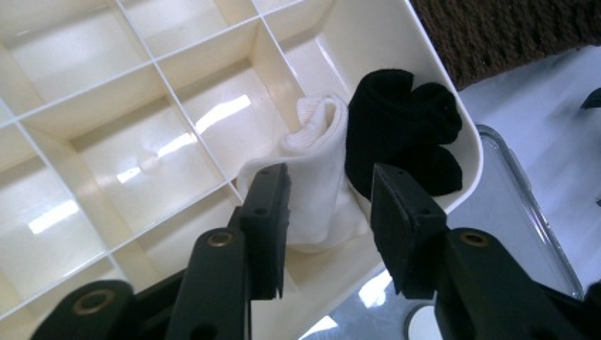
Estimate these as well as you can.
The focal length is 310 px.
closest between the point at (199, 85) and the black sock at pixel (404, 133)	the black sock at pixel (404, 133)
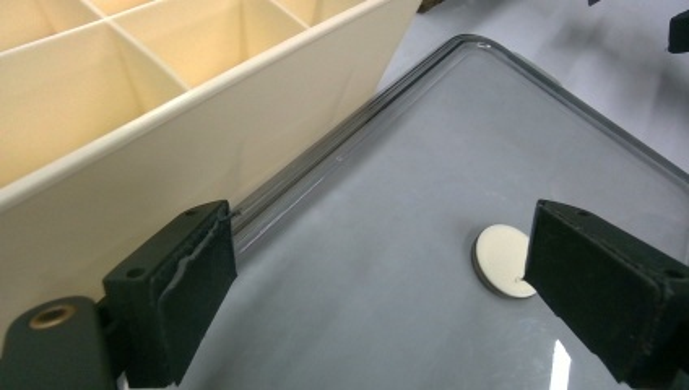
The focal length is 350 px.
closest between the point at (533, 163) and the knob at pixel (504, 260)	the knob at pixel (504, 260)
